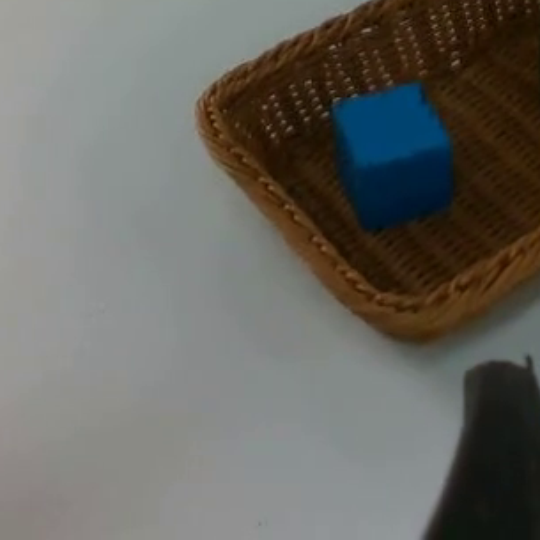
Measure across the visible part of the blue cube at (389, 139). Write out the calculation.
True size ≈ 6.9 cm
Opposite edges: (378, 93), (410, 220)
Apparent size = √((410 − 378)² + (220 − 93)²) = 131 px
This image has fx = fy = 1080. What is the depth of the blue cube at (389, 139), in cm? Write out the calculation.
Distance from the camera = focal length × true size / apparent size = 1080 × 6.9 / 131 = 56.9 cm
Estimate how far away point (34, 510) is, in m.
0.479
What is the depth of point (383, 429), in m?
0.500
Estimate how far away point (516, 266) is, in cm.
48.2
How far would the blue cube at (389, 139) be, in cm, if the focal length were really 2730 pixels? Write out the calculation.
Distance from the camera = focal length × true size / apparent size = 2730 × 6.9 / 131 = 143.8 cm
